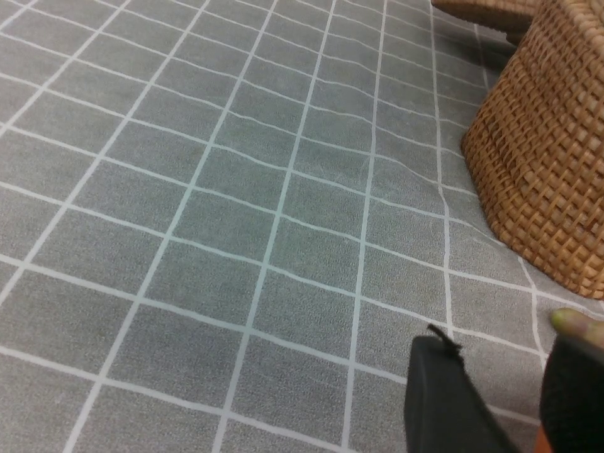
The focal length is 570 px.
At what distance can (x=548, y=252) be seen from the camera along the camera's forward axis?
0.31 metres

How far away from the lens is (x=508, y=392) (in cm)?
24.7

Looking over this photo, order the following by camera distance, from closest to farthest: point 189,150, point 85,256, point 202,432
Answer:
point 202,432, point 85,256, point 189,150

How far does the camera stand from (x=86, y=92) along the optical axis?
0.30m

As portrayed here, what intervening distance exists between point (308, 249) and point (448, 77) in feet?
0.86

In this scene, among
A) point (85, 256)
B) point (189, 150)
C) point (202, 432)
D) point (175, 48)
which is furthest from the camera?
point (175, 48)

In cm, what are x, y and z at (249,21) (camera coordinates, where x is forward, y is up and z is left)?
(42.5, 15.3, 3.9)

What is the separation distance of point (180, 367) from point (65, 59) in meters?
0.20

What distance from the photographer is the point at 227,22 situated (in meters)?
0.41

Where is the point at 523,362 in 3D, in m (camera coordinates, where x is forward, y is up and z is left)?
(0.265, -0.062, -0.101)

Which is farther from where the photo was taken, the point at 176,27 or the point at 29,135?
the point at 176,27

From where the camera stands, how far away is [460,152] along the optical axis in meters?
0.38

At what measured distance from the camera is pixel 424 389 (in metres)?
0.09

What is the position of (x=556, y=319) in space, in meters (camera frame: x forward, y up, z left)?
(0.289, -0.047, -0.126)

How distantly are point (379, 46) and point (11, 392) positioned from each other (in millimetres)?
387

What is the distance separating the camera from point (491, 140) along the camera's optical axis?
34.9 centimetres

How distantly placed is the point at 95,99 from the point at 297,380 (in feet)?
0.61

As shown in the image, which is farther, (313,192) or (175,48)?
(175,48)

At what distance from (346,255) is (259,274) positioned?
4.9 centimetres

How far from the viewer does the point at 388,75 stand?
43.7cm

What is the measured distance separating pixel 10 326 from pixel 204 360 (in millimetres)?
68

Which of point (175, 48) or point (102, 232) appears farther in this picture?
point (175, 48)

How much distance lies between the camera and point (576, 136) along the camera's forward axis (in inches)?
11.33
